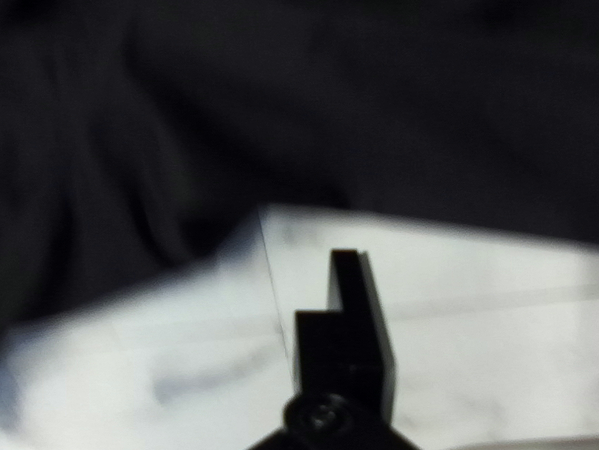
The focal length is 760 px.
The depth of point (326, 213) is 303 mm.
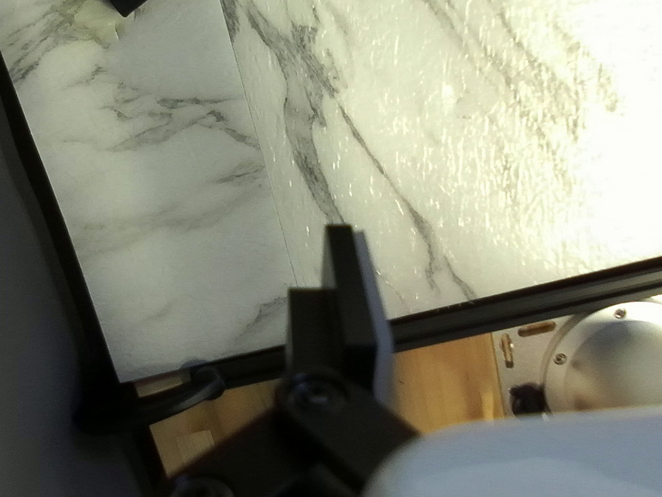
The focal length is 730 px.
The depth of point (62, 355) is 540 mm.
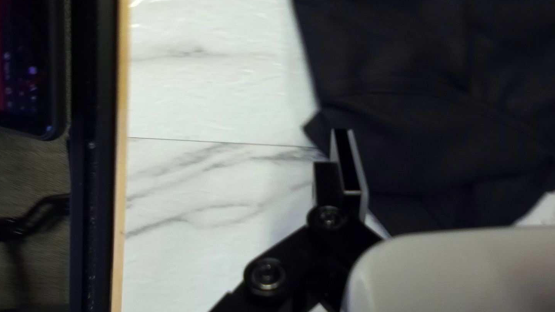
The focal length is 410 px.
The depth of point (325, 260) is 96 mm.
